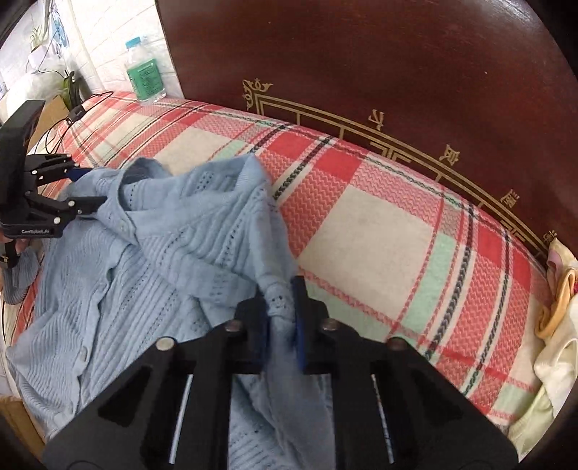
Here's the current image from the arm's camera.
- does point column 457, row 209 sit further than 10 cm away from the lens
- yes
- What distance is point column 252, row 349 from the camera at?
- 7.0 cm
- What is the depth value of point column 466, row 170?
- 13.5 cm
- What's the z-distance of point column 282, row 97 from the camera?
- 20.5 cm
